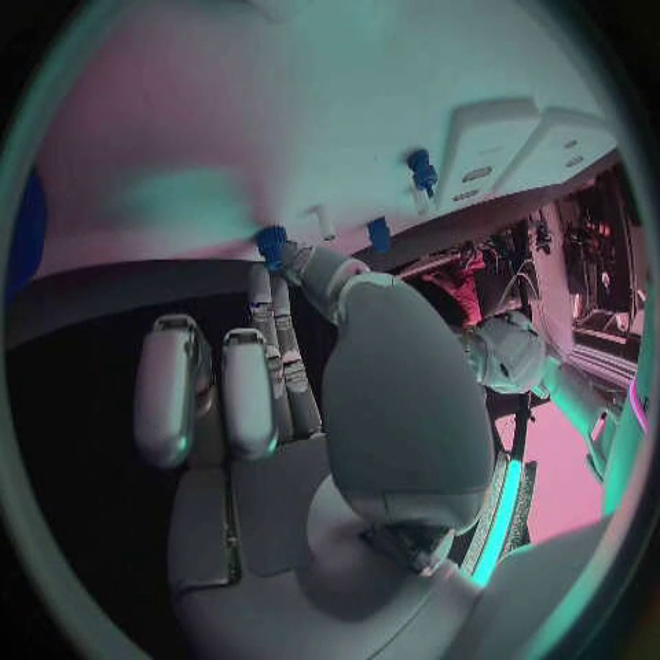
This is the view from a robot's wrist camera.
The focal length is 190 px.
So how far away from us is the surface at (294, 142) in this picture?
It's roughly 6.0 centimetres from the lens.

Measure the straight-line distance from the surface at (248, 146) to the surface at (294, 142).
About 1.9 centimetres, straight-line.

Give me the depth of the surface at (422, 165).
The depth is 8.4 centimetres.

